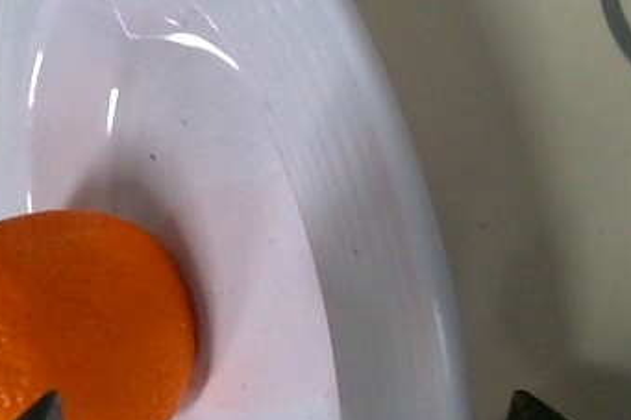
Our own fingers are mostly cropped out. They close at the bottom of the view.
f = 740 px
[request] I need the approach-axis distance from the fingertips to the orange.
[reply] 6.8 centimeters.
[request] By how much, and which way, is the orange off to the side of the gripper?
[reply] Left by 4.2 centimeters.
